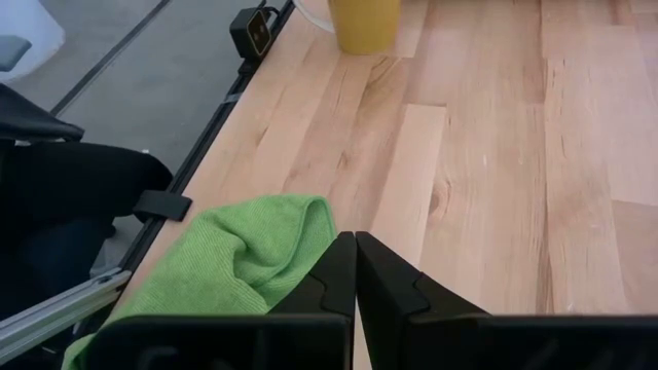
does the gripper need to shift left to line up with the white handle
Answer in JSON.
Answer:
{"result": true}
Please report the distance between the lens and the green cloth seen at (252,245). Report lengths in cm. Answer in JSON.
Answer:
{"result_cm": 26.9}
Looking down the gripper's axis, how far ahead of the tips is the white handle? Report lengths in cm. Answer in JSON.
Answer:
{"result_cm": 36.6}
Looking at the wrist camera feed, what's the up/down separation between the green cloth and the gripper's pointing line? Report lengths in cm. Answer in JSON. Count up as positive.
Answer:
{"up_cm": -8.2}
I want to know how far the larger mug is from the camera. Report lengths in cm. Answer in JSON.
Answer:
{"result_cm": 38.9}
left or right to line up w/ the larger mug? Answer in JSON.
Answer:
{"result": "right"}
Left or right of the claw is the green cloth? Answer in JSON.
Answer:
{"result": "left"}
